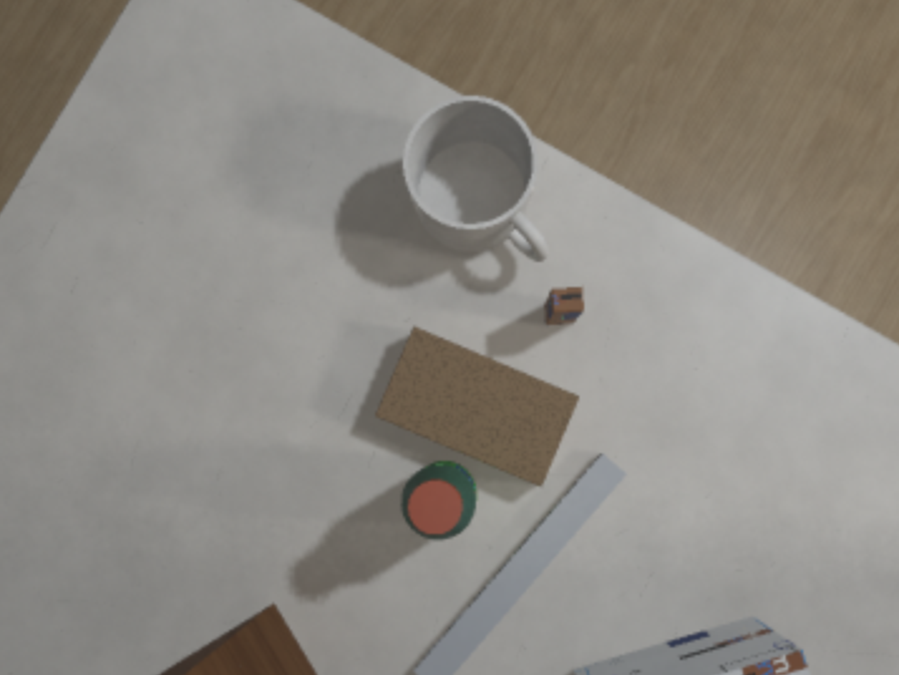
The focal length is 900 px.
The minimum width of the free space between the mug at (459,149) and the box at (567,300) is 2.3 centimeters.
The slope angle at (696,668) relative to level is 89 deg.
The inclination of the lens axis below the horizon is 83 deg.
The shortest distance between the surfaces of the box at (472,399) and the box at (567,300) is 3.9 centimeters.
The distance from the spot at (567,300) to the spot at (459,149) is 15.1 centimeters.
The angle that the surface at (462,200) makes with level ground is 0 deg.
